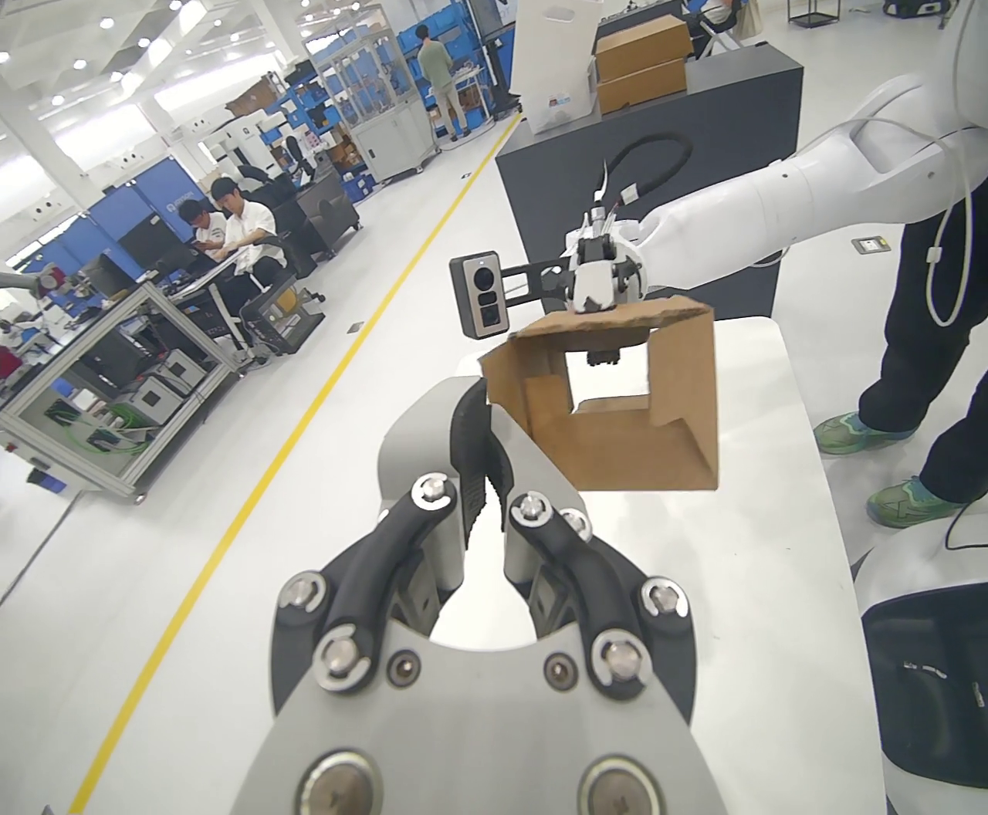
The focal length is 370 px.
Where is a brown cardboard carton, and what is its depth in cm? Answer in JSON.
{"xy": [660, 41], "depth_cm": 78.6}
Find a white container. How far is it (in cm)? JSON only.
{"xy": [553, 72], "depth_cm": 91.4}
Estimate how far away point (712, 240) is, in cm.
33.8
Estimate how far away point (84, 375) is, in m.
2.419
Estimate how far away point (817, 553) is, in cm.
37.7
